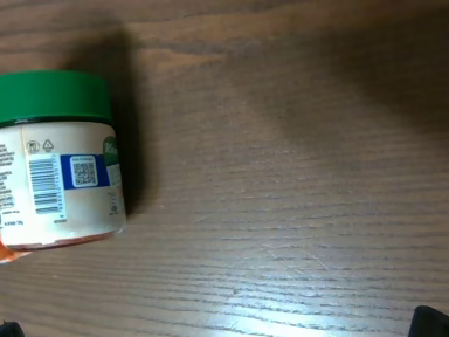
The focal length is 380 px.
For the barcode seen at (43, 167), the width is 1.4 centimeters.
